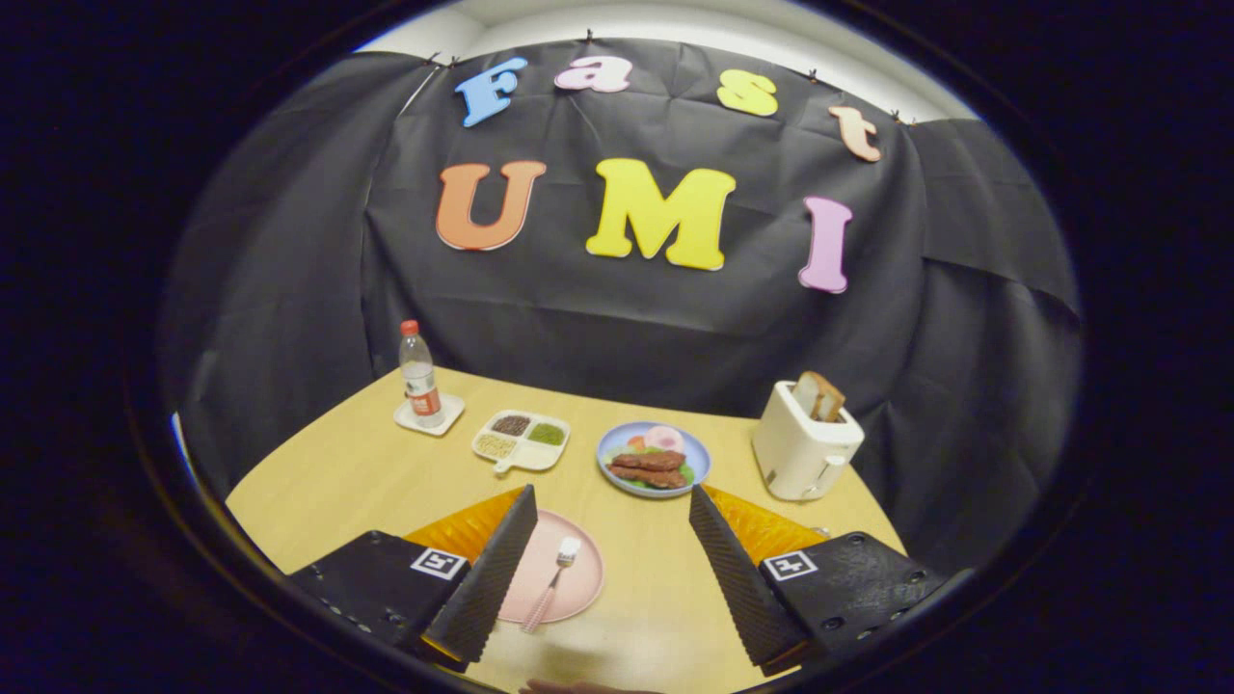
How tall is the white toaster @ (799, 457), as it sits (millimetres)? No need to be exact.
167 millimetres
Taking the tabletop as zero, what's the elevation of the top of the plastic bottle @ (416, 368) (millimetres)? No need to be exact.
228 millimetres
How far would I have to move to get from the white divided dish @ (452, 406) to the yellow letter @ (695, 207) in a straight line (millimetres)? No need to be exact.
775 millimetres
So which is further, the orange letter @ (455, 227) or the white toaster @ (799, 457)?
the orange letter
